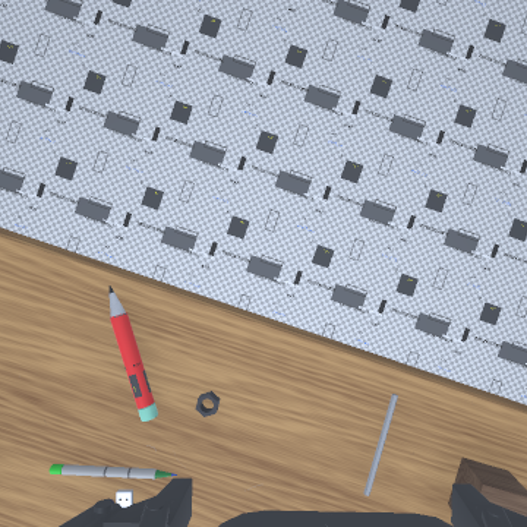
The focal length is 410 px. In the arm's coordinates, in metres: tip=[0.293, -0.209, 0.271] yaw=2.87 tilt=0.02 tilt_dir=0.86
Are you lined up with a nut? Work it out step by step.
Nut: pixel (204, 409)
Spot straight below the gripper: (313, 360)
Error right in the picture ~ -0.086 m
Error up in the picture ~ -0.039 m
Picture right, in the arm's axes = (cos(yaw), sin(yaw)) = (cos(2.87), sin(2.87)) = (-0.963, 0.268)
Picture up, in the arm's axes = (-sin(yaw), cos(yaw)) = (-0.268, -0.963)
Move = error right * picture right + error up * picture up = -0.086 * (-0.963, 0.268) + (-0.039) * (-0.268, -0.963) = (0.093, 0.015) m
New position = tip + move = (0.293, -0.209) + (0.093, 0.015) = (0.386, -0.194) m
Distance to move = sqrt(0.093**2 + 0.015**2) = 0.094 m
Lined up (within 0.02 m)? 0.094 >= 0.02, so no
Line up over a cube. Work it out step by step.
Cube: pixel (495, 486)
Spot straight below the gripper: (313, 360)
Error right in the picture ~ 0.133 m
Error up in the picture ~ -0.078 m
Picture right, in the arm's axes = (cos(yaw), sin(yaw)) = (cos(2.87), sin(2.87)) = (-0.963, 0.268)
Picture up, in the arm's axes = (-sin(yaw), cos(yaw)) = (-0.268, -0.963)
Move = error right * picture right + error up * picture up = 0.133 * (-0.963, 0.268) + (-0.078) * (-0.268, -0.963) = (-0.107, 0.111) m
New position = tip + move = (0.293, -0.209) + (-0.107, 0.111) = (0.186, -0.098) m
Distance to move = sqrt((-0.107)**2 + 0.111**2) = 0.154 m
Lined up before the move (within 0.02 m)? 0.154 >= 0.02, so no
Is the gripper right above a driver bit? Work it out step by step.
Driver bit: pixel (381, 444)
Spot straight below the gripper: (313, 360)
Error right in the picture ~ 0.056 m
Error up in the picture ~ -0.064 m
Picture right, in the arm's axes = (cos(yaw), sin(yaw)) = (cos(2.87), sin(2.87)) = (-0.963, 0.268)
Picture up, in the arm's axes = (-sin(yaw), cos(yaw)) = (-0.268, -0.963)
Move = error right * picture right + error up * picture up = 0.056 * (-0.963, 0.268) + (-0.064) * (-0.268, -0.963) = (-0.037, 0.077) m
New position = tip + move = (0.293, -0.209) + (-0.037, 0.077) = (0.256, -0.132) m
Distance to move = sqrt((-0.037)**2 + 0.077**2) = 0.085 m
Lined up (within 0.02 m)? 0.085 >= 0.02, so no
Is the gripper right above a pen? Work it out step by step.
Pen: pixel (109, 472)
Spot straight below the gripper: (313, 360)
Error right in the picture ~ -0.159 m
Error up in the picture ~ -0.090 m
Picture right, in the arm's axes = (cos(yaw), sin(yaw)) = (cos(2.87), sin(2.87)) = (-0.963, 0.268)
Picture up, in the arm's axes = (-sin(yaw), cos(yaw)) = (-0.268, -0.963)
Move = error right * picture right + error up * picture up = -0.159 * (-0.963, 0.268) + (-0.090) * (-0.268, -0.963) = (0.177, 0.044) m
New position = tip + move = (0.293, -0.209) + (0.177, 0.044) = (0.470, -0.165) m
Distance to move = sqrt(0.177**2 + 0.044**2) = 0.182 m
Lined up (within 0.02 m)? 0.182 >= 0.02, so no
